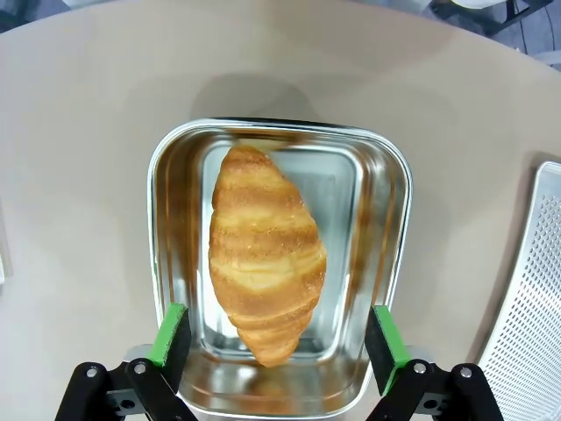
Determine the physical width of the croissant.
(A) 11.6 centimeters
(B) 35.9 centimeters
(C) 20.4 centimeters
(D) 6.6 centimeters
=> D
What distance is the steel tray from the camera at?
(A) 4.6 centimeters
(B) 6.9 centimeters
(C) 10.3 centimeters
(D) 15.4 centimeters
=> D
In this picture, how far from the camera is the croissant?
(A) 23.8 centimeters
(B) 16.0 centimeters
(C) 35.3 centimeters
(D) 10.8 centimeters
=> B
